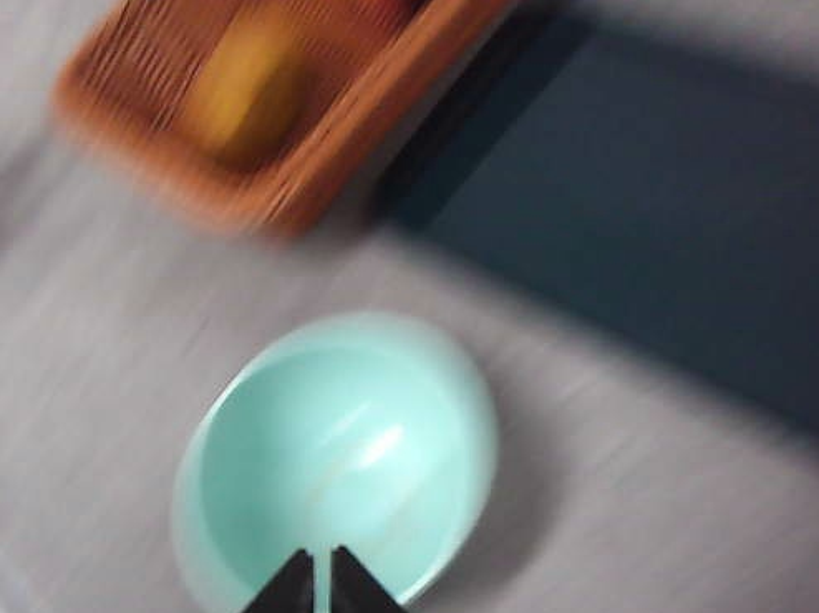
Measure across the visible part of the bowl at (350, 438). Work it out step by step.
Physical span ≈ 16.8 cm
Edge pixels: (204, 608), (462, 350)
Span in the image = √((462 - 204)² + (608 - 350)²) = 365 px
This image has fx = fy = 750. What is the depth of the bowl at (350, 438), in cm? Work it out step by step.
Depth = focal length · physical span / span in the image = 750 · 16.8 / 365 = 34.5 cm
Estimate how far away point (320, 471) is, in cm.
34.6
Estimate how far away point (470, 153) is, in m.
0.394
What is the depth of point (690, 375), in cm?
30.9
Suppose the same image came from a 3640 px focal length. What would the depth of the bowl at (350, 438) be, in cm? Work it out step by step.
Depth = focal length · physical span / span in the image = 3640 · 16.8 / 365 = 167.5 cm
